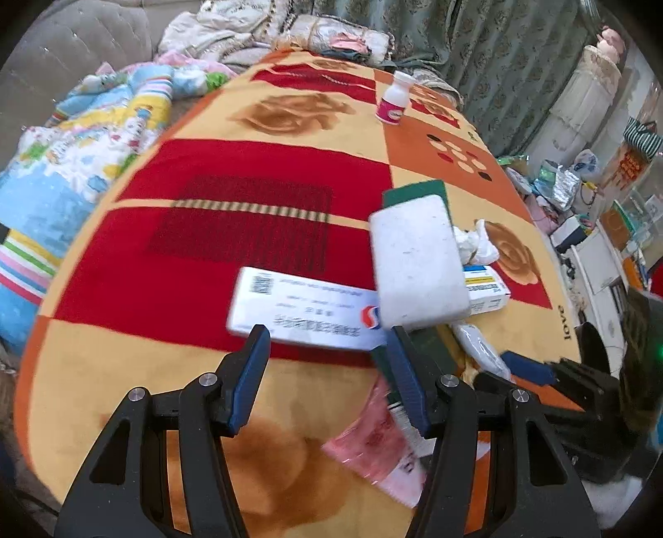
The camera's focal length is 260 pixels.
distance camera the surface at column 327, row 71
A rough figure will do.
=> Roughly 56 cm.
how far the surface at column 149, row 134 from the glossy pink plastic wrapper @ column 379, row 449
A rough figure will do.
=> Somewhere around 68 cm.
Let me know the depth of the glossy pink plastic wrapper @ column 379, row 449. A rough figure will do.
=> I'd say 13 cm.
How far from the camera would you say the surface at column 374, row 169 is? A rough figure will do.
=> 31 cm.
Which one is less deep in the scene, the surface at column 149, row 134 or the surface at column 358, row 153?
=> That's the surface at column 358, row 153.
